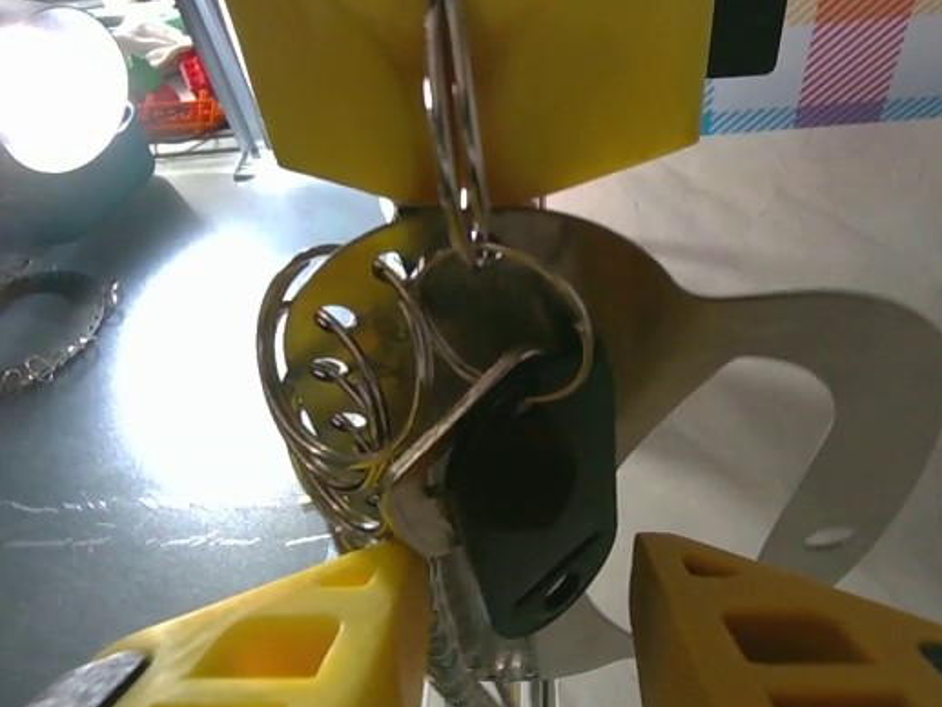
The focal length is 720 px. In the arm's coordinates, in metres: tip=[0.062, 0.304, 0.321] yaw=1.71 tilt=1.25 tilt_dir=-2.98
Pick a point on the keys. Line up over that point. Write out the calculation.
Keys: at (511, 496)
Spot straight below the gripper: (527, 576)
Error right in the image ≈ -0.001 m
Error up in the image ≈ 0.002 m
Image right, in the arm's axes = (cos(yaw), sin(yaw)) = (cos(1.71), sin(1.71)) = (-0.139, 0.990)
Image up, in the arm's axes = (-sin(yaw), cos(yaw)) = (-0.990, -0.139)
Move = error right * image right + error up * image up = -0.001 * (-0.139, 0.990) + 0.002 * (-0.990, -0.139) = (-0.002, -0.001) m
New position = tip + move = (0.062, 0.304) + (-0.002, -0.001) = (0.060, 0.303) m
Distance to move = sqrt((-0.002)^2 + (-0.001)^2) = 0.002 m
Lined up before the move (within 0.02 m)? 0.002 < 0.02, so yes
